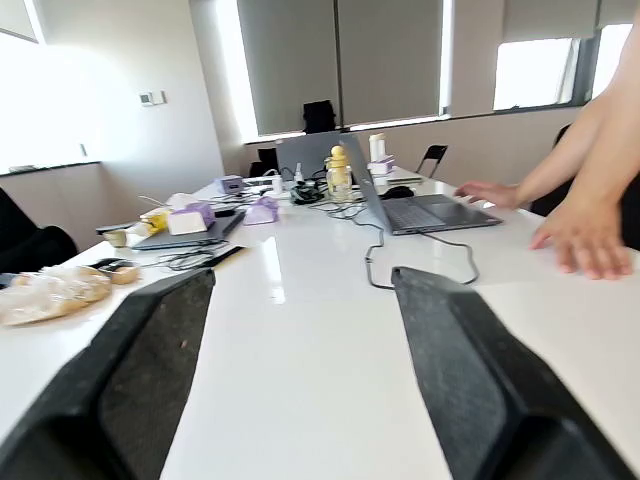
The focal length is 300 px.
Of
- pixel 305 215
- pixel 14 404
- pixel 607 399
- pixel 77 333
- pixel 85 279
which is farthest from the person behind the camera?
pixel 305 215

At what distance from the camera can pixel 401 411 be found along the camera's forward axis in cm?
26.8

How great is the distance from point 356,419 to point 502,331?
9.43 inches

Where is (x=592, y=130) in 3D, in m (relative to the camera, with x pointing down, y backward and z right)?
(-0.240, -0.569, 0.533)

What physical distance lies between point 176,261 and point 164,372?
0.660 metres

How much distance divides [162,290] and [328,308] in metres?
0.374

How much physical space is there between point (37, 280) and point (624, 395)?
80.6cm

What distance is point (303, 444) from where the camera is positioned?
9.83 inches

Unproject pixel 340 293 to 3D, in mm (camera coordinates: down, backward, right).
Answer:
(56, -471, 46)

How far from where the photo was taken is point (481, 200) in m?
0.760

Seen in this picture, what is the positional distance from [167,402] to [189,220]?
79.6 centimetres

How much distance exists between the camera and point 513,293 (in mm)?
420

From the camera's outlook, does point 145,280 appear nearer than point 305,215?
Yes

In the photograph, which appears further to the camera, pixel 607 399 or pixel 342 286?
pixel 342 286

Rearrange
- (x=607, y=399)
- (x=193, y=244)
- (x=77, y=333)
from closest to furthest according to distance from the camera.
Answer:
(x=607, y=399)
(x=77, y=333)
(x=193, y=244)

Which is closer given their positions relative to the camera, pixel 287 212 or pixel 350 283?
pixel 350 283

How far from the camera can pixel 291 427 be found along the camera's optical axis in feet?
0.873

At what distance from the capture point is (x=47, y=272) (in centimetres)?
56.5

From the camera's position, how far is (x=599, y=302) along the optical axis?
379 mm

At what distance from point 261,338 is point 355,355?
0.404ft

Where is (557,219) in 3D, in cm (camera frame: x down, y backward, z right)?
(-6.5, -51.9, 42.2)

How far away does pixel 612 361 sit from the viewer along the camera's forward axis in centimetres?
29.0

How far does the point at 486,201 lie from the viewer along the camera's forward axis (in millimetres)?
752
